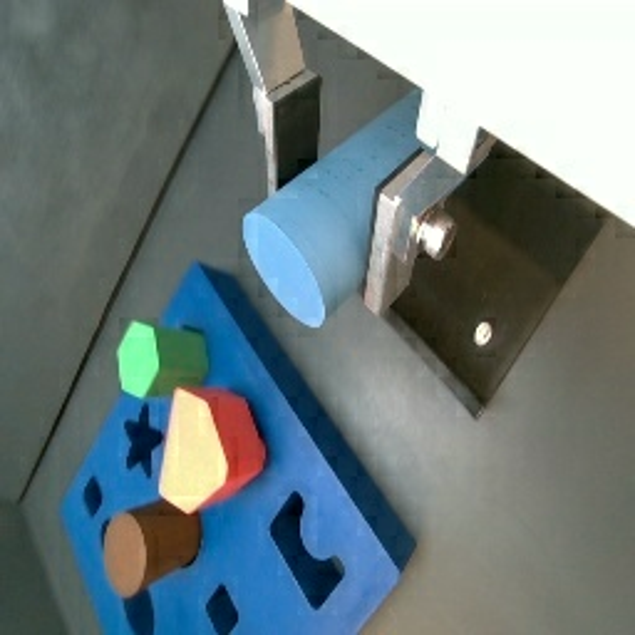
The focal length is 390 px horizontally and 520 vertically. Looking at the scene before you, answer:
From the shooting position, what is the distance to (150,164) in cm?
38.8

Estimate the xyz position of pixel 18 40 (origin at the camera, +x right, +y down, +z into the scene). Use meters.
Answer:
(-0.253, -0.182, 0.334)

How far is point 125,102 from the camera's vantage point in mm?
366

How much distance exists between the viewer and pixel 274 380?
27.6 centimetres

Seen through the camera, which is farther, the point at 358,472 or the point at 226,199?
the point at 226,199

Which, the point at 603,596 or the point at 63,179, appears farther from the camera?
the point at 63,179

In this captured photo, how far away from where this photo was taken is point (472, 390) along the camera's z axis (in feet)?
0.800

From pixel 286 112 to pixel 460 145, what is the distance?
67 millimetres

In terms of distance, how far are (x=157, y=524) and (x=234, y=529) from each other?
0.173ft

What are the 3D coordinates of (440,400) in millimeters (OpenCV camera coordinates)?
(91, 42, 272)

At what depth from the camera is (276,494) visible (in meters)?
0.266

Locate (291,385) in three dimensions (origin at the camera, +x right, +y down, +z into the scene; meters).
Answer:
(-0.014, 0.037, 0.293)

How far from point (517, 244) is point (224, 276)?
22.8 centimetres

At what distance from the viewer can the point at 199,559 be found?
0.290 meters

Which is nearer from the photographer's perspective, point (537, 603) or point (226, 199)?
point (537, 603)

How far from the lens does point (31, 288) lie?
397mm

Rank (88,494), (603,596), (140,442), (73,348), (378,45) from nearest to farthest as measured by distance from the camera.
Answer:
(378,45)
(603,596)
(140,442)
(88,494)
(73,348)

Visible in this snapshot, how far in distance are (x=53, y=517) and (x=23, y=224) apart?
249 millimetres

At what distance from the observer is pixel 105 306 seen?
1.383ft

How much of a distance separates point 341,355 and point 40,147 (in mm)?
317

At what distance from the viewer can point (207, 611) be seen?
0.284 meters

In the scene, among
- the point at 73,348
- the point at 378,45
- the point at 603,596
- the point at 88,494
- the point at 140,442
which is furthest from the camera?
the point at 73,348

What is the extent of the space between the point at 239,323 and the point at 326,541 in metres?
0.132
